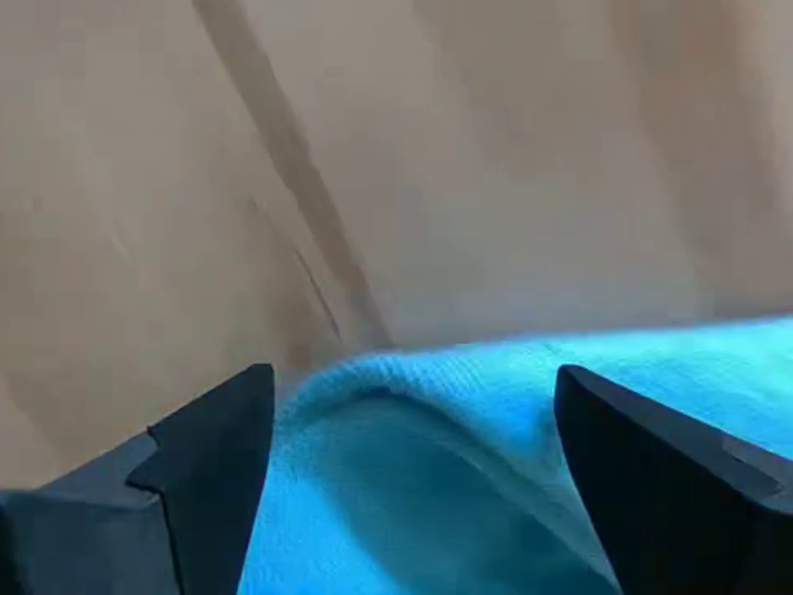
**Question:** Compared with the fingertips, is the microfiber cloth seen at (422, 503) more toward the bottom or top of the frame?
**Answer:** Bottom

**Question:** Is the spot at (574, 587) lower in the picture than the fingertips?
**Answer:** Yes

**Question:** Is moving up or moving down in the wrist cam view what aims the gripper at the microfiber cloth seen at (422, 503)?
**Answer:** Down

